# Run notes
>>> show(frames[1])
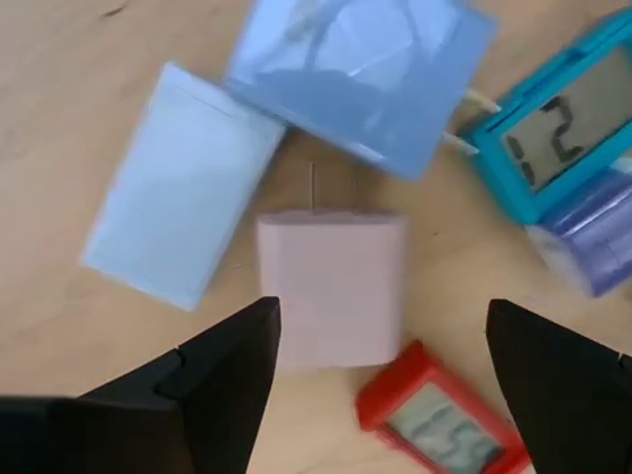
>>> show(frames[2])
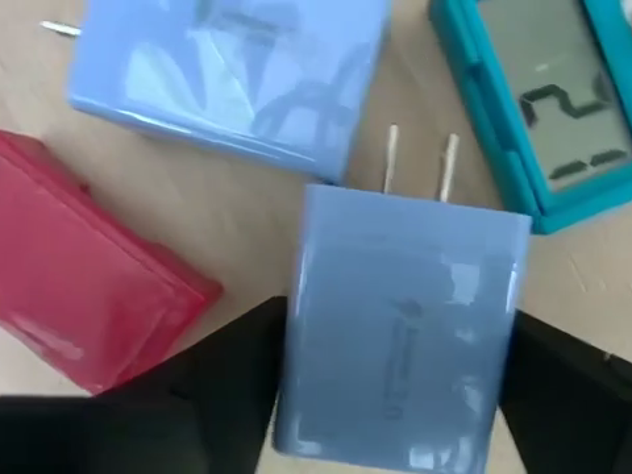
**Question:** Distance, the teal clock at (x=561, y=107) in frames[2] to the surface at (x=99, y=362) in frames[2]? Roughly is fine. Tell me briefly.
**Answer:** Roughly 117 mm in a straight line.

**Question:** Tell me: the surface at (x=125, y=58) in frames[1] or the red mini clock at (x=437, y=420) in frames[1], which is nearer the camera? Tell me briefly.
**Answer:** Going with the surface at (x=125, y=58) in frames[1].

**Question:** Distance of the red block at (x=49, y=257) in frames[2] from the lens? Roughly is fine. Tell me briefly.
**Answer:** About 96 mm.

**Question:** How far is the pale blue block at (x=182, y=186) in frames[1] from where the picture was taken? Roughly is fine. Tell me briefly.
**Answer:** Roughly 124 mm from the viewpoint.

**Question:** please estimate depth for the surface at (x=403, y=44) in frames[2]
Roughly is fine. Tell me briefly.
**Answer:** I'd estimate 100 mm.

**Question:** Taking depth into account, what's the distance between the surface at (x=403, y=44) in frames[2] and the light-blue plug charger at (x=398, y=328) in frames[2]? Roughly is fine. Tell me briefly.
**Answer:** 66 mm or so.

